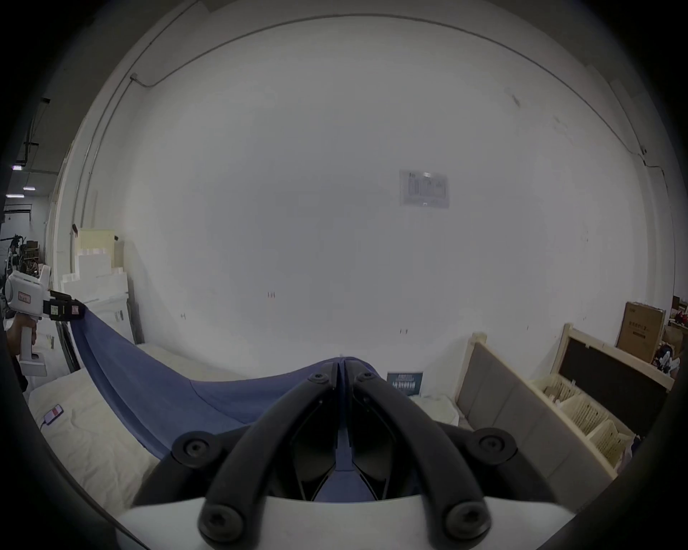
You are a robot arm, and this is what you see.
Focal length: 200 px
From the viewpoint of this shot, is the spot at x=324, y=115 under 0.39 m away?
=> no
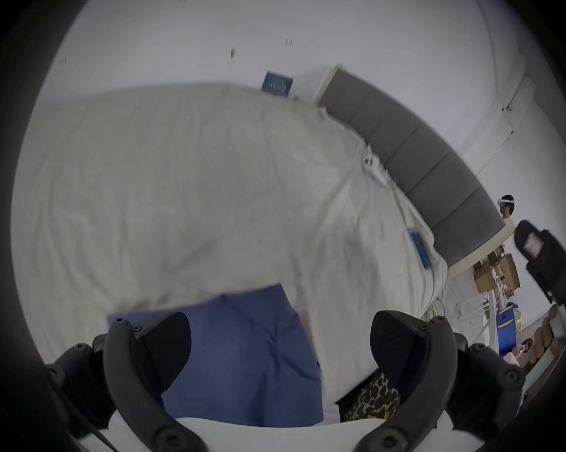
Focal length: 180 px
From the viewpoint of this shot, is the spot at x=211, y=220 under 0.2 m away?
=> no
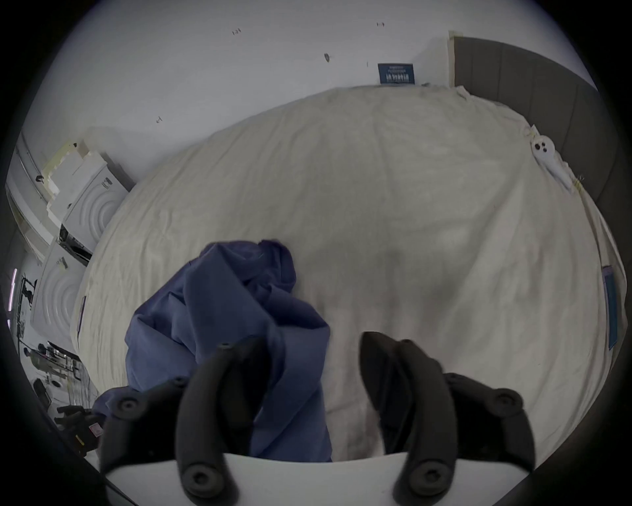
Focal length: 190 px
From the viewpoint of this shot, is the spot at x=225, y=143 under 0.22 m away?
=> no
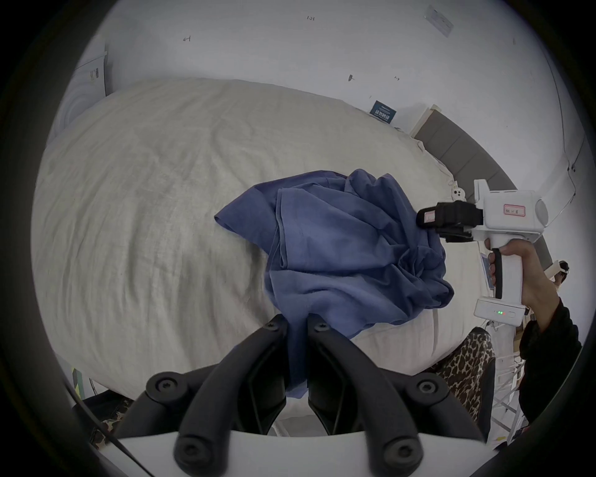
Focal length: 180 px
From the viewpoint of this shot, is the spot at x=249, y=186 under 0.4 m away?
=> yes
